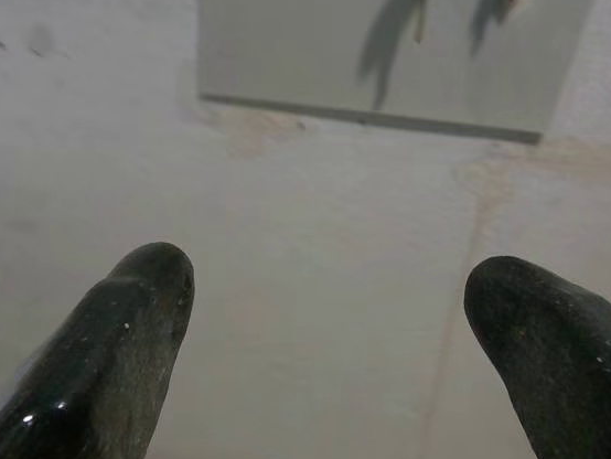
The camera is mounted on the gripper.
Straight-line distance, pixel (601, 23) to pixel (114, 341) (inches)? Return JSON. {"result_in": 15.7}
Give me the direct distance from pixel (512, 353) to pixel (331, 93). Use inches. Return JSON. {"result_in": 12.5}
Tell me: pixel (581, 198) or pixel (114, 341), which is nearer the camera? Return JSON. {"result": "pixel (114, 341)"}
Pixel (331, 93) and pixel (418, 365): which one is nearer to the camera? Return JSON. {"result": "pixel (331, 93)"}
